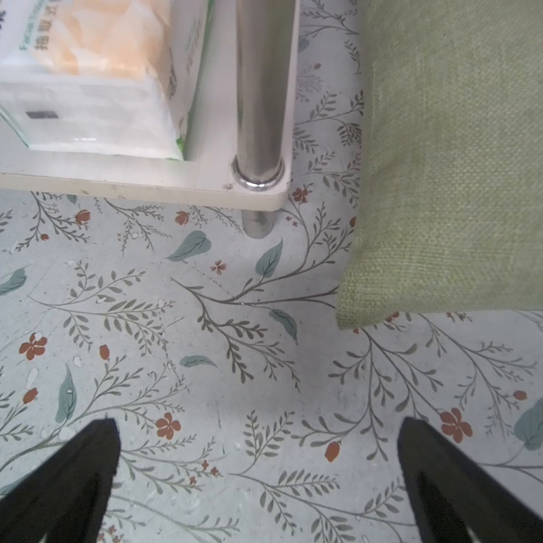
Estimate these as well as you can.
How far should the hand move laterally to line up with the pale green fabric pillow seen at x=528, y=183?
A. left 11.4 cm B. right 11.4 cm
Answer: B
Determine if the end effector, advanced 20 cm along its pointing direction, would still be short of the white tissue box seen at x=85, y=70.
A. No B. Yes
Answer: A
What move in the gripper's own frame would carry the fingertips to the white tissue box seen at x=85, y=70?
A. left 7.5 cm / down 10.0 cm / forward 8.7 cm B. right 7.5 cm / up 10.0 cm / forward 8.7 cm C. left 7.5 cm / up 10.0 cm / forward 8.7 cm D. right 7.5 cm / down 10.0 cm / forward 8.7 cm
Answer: C
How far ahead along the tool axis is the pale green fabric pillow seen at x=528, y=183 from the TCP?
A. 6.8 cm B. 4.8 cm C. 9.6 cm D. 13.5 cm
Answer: A
